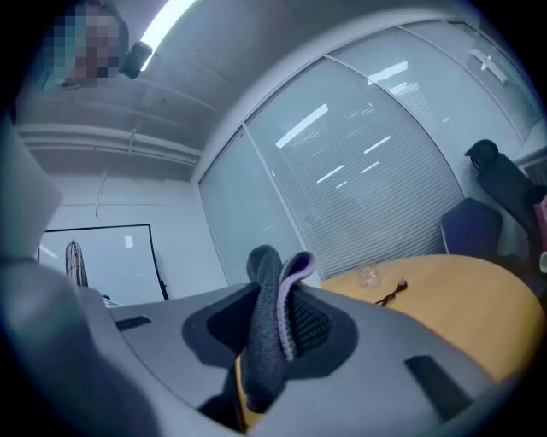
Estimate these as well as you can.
Operator: How long would a straight line from pixel column 372, row 257 to pixel column 229, row 247 be?
A. 1.27 m
B. 2.31 m
Robot: A
Operator: What's the depth to pixel column 184, row 252?
A. 2.16 m
B. 1.29 m
Robot: B
Operator: State how much farther from the camera pixel column 229, row 247 is than pixel column 287, row 194.
A. 0.22 m
B. 0.37 m
Robot: B
